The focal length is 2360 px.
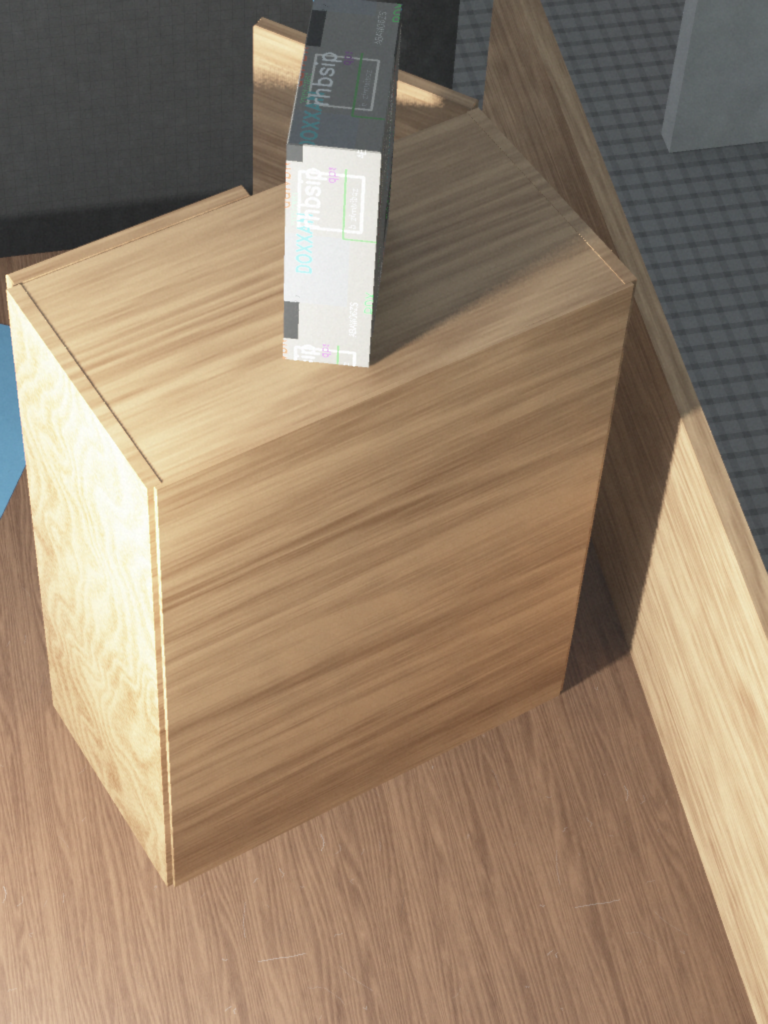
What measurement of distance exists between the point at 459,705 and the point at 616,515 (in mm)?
251

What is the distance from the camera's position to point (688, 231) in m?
3.625

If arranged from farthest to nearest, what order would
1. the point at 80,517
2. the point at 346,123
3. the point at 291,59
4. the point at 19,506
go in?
1. the point at 19,506
2. the point at 291,59
3. the point at 80,517
4. the point at 346,123

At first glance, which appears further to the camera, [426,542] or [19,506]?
[19,506]

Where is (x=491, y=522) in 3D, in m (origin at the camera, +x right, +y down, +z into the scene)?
(0.086, 0.008, 1.894)

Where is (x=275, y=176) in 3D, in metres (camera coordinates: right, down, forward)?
(-0.094, -0.291, 2.045)

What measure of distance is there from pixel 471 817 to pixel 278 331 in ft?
1.881

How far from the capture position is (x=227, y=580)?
68.66 inches

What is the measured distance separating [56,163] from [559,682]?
92.6cm

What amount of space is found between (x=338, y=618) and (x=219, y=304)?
0.287 meters

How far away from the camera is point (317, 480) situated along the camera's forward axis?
1.716 m

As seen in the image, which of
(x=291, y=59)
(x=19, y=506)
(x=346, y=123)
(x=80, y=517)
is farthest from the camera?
(x=19, y=506)

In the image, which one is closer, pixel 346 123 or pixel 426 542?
pixel 346 123

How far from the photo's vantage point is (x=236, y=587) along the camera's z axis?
175.7cm

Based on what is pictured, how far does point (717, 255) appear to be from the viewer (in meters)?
3.595

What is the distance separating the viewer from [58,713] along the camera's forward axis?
2.143 m

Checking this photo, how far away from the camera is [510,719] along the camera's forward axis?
7.091 ft

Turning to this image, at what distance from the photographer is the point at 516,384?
1771 mm

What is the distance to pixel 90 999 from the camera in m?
1.966

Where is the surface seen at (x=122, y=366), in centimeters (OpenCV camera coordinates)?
(-18.7, -10.4, 168.7)

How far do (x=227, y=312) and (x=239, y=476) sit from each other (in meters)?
0.138

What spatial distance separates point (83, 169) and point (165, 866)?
98.7 centimetres
